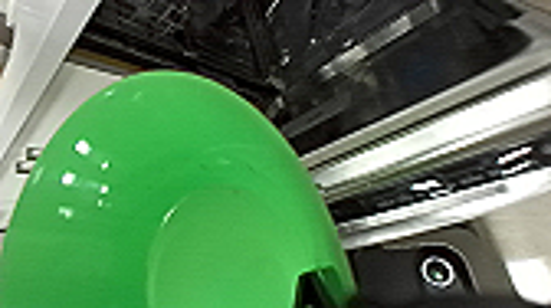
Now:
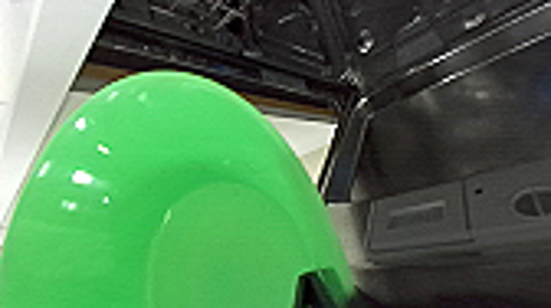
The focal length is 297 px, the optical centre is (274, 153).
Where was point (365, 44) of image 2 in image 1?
[284, 59]
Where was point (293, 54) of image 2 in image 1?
[227, 60]
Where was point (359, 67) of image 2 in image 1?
[280, 75]
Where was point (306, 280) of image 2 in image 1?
on the gripper
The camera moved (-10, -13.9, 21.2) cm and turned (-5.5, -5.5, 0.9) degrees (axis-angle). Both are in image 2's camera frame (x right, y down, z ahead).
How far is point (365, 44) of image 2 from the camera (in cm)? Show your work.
In image 1: (284, 59)
Lens distortion: small
With the camera's turn undone = (284, 59) rotated by (5.5, 5.5, -0.9) degrees = (312, 25)
Shift in x = 312 − 365 = -53 px
Pixels from centre = 312 − 274 = 38 px
Depth = (focal length × move right − pixels from centre × move ahead) / shift = (297 × (-10) − 38 × 21.2) / (-53) = (-2970 − 805.6) / (-53) = -3775.6 / (-53) = 71.2 cm
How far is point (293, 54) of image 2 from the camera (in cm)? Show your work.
In image 1: (227, 60)
Lens distortion: small
With the camera's turn undone = (227, 60) rotated by (5.5, 5.5, -0.9) degrees = (253, 29)
Shift in x = 253 − 293 = -40 px
Pixels from centre = 253 − 274 = -21 px
Depth = (focal length × move right − pixels from centre × move ahead) / shift = (297 × (-10) − (-21) × 21.2) / (-40) = (-2970 − (-445.2)) / (-40) = -2524.8 / (-40) = 63.1 cm
